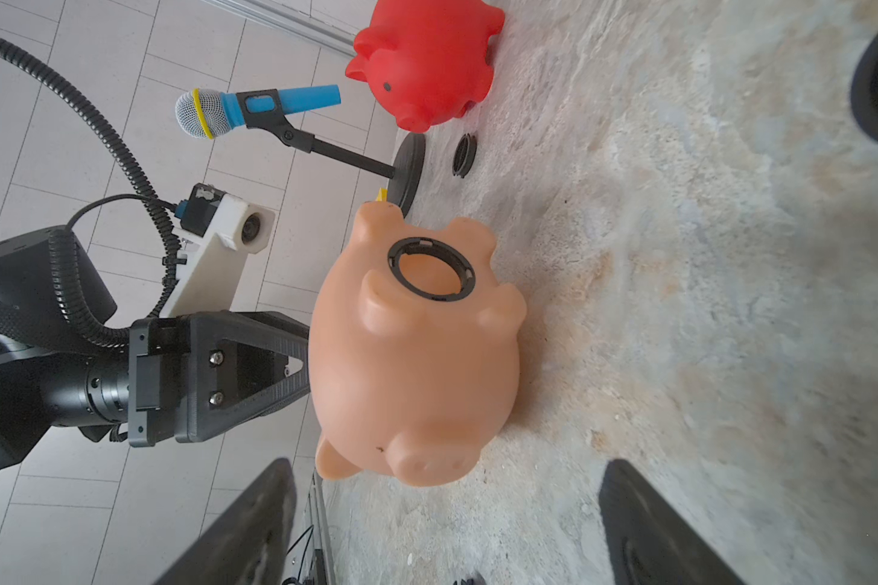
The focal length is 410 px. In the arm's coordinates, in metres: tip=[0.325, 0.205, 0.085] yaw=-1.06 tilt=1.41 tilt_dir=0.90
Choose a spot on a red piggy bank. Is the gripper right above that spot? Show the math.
Red piggy bank: at (423, 43)
Where the gripper would land: (682, 504)
Error right in the image ≈ -0.051 m
Error up in the image ≈ 0.293 m
Image right, in the arm's axes = (cos(yaw), sin(yaw)) = (cos(-1.06), sin(-1.06)) = (0.489, -0.872)
Image up, in the arm's axes = (-sin(yaw), cos(yaw)) = (0.872, 0.489)
Move = error right * image right + error up * image up = -0.051 * (0.489, -0.872) + 0.293 * (0.872, 0.489) = (0.231, 0.188) m
Goal = tip + move = (0.325, 0.205) + (0.231, 0.188) = (0.556, 0.393) m
Length of the move = sqrt(0.231^2 + 0.188^2) = 0.298 m
Lined up (within 0.02 m)? 0.298 >= 0.02, so no
